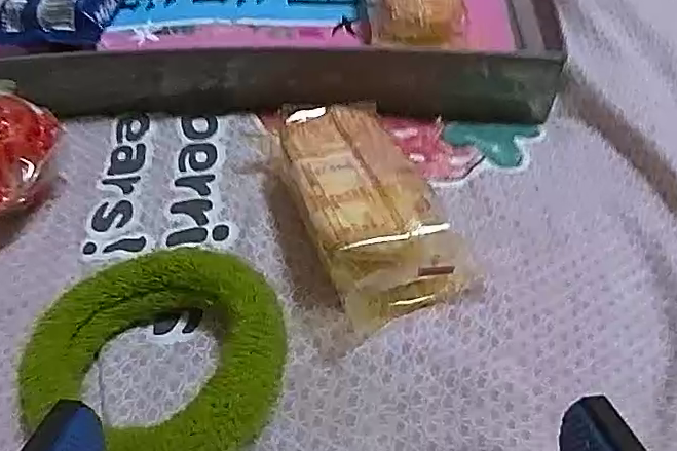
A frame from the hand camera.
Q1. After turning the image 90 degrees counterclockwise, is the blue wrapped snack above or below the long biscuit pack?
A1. Below.

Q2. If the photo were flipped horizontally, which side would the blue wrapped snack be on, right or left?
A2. Right.

